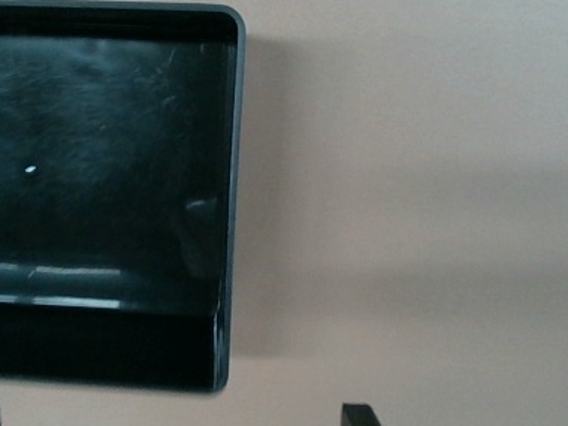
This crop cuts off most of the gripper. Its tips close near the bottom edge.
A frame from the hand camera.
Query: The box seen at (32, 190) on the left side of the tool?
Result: Yes.
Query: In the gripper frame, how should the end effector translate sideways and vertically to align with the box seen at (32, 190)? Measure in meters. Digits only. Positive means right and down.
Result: [-0.13, -0.04]
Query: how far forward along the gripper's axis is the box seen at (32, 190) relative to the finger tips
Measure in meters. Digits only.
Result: 0.28
